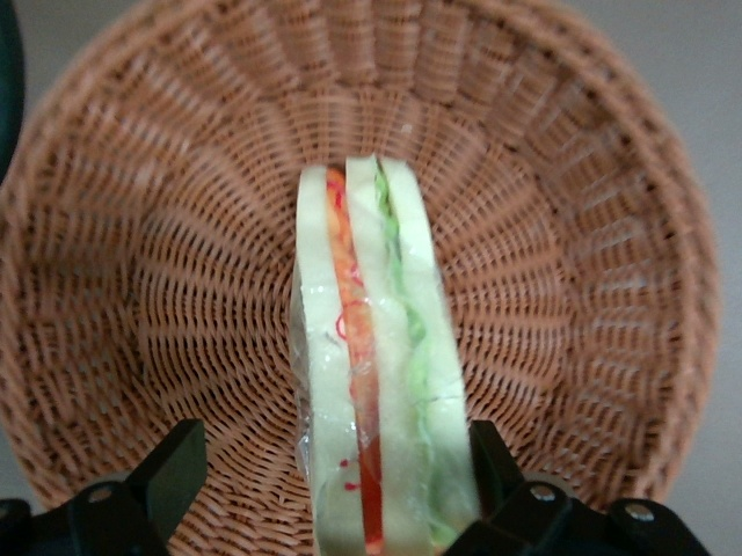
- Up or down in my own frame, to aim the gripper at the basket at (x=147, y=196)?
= up
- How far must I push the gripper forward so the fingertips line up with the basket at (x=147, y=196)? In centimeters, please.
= 6.7
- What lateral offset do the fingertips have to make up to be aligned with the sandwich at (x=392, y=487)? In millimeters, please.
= 17 to the right
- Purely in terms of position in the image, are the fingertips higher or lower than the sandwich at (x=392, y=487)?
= higher
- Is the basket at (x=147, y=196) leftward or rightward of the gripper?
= left
